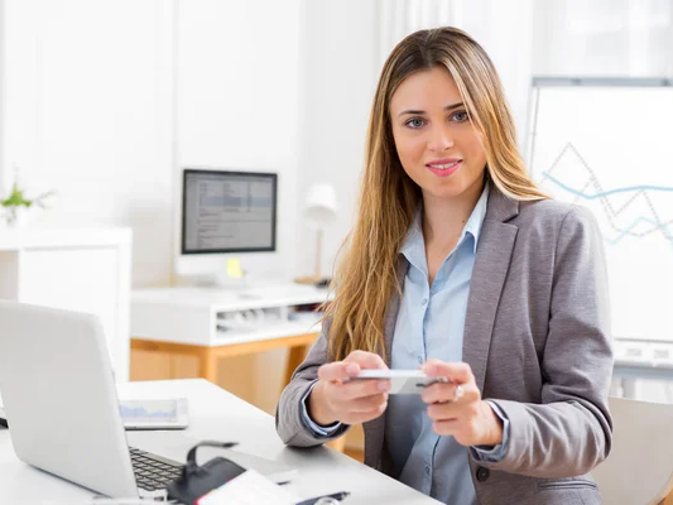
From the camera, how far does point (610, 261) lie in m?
2.73

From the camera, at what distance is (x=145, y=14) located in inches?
150

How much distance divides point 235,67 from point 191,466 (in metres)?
3.37

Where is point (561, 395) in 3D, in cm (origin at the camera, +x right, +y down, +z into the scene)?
(33, 21, 132)

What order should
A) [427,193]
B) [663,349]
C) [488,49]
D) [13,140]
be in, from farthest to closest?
[488,49], [13,140], [663,349], [427,193]

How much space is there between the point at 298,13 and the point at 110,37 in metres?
1.26

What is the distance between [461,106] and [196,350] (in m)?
2.05

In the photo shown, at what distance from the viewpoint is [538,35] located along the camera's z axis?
154 inches

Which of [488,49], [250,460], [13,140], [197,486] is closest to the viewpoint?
[197,486]

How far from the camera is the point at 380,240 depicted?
5.31 feet

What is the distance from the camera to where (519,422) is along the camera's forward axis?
1192 millimetres

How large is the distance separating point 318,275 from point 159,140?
98 cm

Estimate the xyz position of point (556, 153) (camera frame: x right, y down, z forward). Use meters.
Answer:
(0.68, -0.31, 2.80)

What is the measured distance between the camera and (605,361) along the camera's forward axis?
1330 mm

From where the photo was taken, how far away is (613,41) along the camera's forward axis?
376 cm

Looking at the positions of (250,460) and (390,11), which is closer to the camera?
(250,460)

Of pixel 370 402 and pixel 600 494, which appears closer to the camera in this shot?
pixel 370 402

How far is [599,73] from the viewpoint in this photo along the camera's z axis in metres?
3.79

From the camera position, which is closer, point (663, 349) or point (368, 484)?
point (368, 484)

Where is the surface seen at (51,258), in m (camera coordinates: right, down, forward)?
(-0.92, 0.02, 2.90)

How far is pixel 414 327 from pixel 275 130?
3121 millimetres

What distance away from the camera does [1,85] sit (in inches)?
127

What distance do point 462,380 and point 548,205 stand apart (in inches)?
18.5
